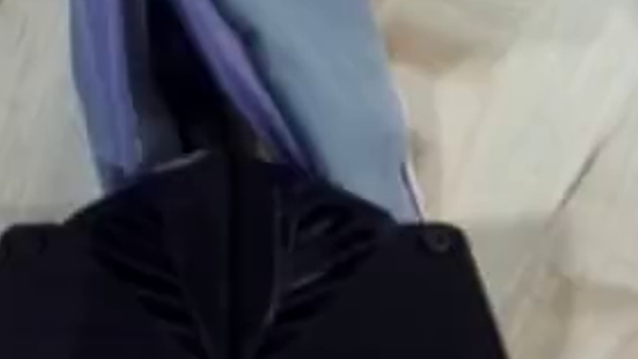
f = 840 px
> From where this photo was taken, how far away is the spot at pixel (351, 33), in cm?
21.6 centimetres
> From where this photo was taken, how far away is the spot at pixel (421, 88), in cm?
29.2 centimetres
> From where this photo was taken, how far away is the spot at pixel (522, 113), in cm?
29.7 centimetres
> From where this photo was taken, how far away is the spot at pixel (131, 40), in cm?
20.6 centimetres
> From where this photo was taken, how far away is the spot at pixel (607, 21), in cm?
28.6 centimetres
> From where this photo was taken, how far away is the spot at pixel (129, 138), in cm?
20.8 centimetres
